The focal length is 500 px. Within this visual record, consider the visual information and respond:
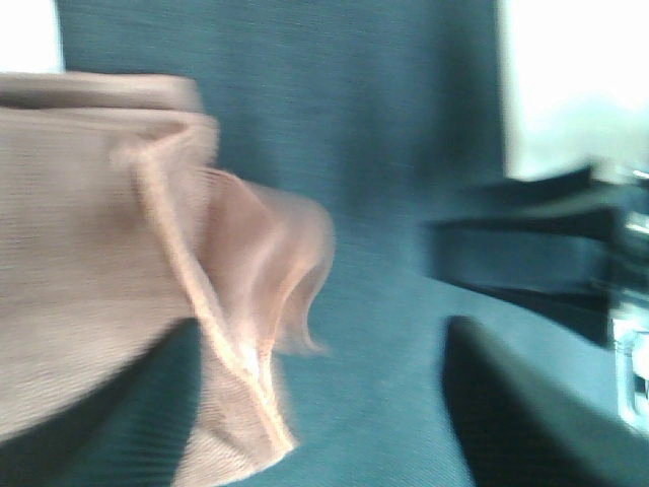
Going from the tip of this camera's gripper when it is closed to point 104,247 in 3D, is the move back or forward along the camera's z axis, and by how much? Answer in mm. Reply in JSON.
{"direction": "forward", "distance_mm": 58}

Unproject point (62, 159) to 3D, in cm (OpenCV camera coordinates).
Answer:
(-8.7, -2.1, 17.0)

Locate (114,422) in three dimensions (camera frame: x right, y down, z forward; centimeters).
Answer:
(-3.1, 3.0, 7.4)

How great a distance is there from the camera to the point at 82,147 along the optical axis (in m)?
0.174

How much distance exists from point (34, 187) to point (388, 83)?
0.626ft

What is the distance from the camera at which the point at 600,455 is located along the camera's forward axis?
6.6cm

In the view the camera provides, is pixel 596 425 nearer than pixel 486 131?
Yes

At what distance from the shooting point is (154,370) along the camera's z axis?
90 millimetres

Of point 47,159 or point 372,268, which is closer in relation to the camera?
point 47,159

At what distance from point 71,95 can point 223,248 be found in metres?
0.080

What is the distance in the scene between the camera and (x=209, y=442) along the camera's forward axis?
8.26 inches

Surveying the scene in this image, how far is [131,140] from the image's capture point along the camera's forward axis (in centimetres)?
18.4

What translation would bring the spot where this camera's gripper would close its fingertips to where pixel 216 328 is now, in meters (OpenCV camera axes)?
(-0.044, 0.013, 0.089)

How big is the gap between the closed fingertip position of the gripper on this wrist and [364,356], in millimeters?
163

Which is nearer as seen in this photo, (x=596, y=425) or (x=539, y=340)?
(x=596, y=425)

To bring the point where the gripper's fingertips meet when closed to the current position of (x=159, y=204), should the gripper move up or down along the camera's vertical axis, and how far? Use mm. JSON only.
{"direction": "up", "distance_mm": 38}

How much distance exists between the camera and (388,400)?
0.956ft

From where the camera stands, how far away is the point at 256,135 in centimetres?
22.3

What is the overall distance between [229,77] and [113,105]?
2.06 inches

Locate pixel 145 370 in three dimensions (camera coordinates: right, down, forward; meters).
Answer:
(-0.032, 0.027, 0.090)

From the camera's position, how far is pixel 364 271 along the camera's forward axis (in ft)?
0.901

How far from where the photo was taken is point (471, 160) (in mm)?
349

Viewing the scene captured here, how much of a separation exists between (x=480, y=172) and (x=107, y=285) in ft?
0.873

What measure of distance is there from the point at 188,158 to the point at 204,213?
0.023 meters

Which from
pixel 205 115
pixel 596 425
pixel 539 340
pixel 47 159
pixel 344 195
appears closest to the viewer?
pixel 596 425

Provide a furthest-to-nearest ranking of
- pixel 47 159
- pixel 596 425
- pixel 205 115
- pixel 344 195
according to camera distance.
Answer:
pixel 344 195, pixel 205 115, pixel 47 159, pixel 596 425

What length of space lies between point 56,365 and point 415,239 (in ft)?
0.667
